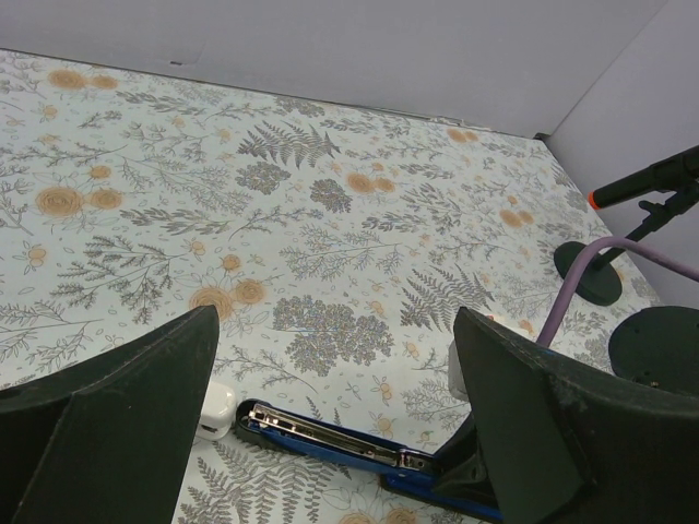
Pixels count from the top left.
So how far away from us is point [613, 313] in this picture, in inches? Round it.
25 inches.
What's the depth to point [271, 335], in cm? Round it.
41 centimetres.
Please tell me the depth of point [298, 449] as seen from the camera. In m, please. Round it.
0.34 metres.
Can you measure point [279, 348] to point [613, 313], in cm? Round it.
52 centimetres.
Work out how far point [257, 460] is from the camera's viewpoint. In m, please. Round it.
0.34 metres.
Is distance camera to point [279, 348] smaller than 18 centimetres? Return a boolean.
False
